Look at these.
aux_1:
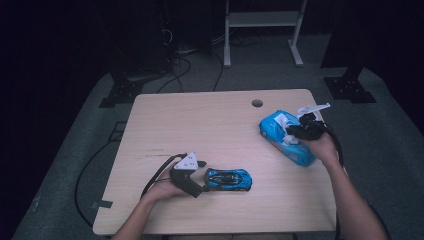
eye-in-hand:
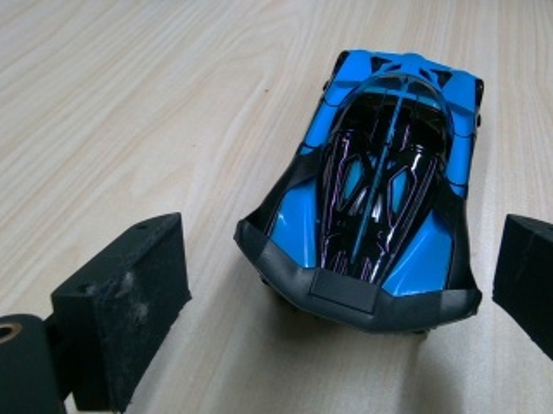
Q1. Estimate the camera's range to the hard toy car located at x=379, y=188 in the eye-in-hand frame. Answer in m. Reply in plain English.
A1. 0.118 metres or so.

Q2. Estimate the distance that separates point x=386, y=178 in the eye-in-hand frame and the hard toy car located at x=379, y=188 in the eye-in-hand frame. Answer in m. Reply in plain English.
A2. Looks like 0.005 metres.

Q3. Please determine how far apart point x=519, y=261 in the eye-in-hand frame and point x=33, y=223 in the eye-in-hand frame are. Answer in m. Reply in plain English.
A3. Just about 0.169 metres.

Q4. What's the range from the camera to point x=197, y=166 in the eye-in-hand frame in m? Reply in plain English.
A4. It's 0.169 metres away.

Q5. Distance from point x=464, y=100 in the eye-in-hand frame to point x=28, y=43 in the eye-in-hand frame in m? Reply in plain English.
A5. About 0.245 metres, straight-line.

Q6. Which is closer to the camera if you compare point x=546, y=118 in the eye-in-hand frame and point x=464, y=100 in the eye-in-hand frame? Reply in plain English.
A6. Point x=464, y=100 in the eye-in-hand frame is nearer.

